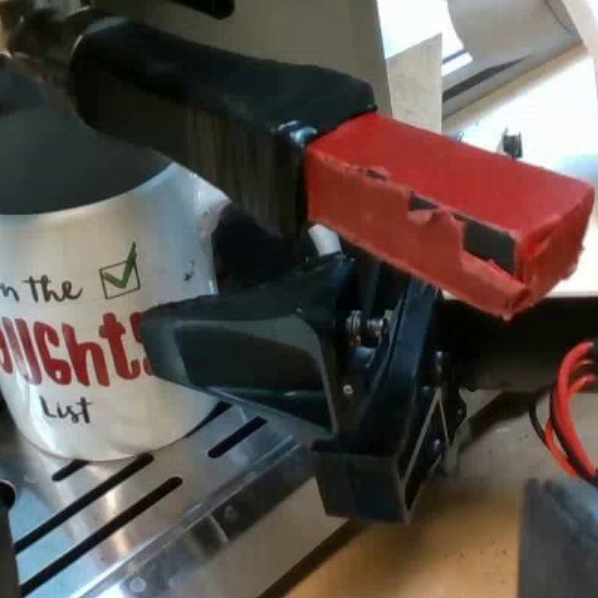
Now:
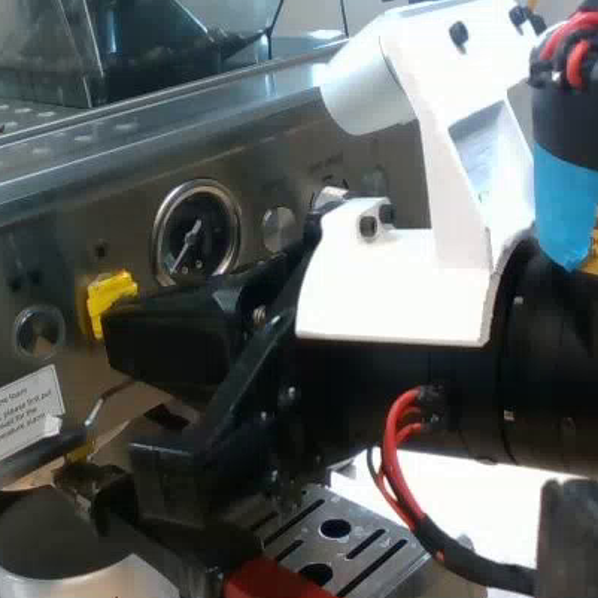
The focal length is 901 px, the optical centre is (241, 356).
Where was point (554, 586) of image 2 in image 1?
on the gripper
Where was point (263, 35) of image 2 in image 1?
out of view
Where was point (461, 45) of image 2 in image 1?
out of view
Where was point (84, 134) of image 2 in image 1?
out of view
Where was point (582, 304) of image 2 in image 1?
out of view
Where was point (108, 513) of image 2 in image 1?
[106, 71]
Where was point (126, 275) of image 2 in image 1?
out of view
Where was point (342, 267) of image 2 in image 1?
out of view
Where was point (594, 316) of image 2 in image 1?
out of view
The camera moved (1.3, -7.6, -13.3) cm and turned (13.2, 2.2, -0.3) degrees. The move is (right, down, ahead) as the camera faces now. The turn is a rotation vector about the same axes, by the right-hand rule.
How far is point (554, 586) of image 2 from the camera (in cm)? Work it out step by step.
Same point in image 1: it moves with the camera, so can't triangulate
Depth by eye ~ 11.4 cm
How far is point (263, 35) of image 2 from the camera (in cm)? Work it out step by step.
Same point in image 1: out of view, so can't triangulate
Depth by eye ~ 42.1 cm
